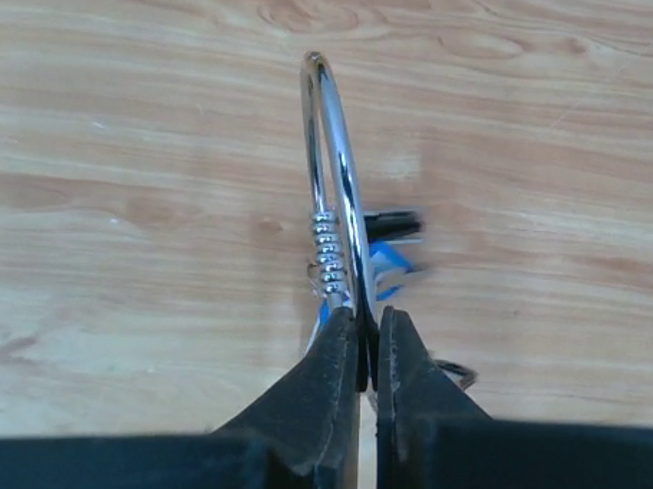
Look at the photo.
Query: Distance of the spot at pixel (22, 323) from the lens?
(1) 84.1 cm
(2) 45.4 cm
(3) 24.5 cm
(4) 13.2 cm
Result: (3)
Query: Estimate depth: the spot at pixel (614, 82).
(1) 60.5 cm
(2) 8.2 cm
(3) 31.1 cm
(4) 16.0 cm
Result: (3)
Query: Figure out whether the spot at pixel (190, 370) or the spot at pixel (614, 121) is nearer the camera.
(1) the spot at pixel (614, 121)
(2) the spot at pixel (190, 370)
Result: (2)
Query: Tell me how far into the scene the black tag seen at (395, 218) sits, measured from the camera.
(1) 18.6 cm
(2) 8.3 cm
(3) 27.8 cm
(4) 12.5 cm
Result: (3)
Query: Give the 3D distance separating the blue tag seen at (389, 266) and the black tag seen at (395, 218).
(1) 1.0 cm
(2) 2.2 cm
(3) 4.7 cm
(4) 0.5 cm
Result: (2)
